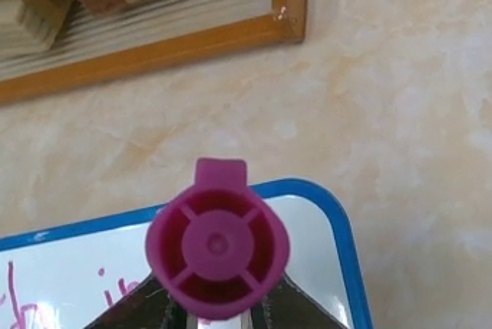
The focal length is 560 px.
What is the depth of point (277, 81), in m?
0.41
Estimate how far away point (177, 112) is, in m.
0.44
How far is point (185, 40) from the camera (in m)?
0.44
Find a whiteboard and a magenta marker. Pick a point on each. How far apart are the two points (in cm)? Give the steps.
Whiteboard: pixel (16, 292), depth ≈ 24.6 cm
Magenta marker: pixel (217, 244), depth ≈ 7.2 cm
Offset across the image ≈ 10.5 cm
Depth offset = 24.6 − 7.2 = 17.4 cm
Straight-line distance = √(offset across the image² + depth offset²) = √(10.5² + 17.4²) = 20.3 cm
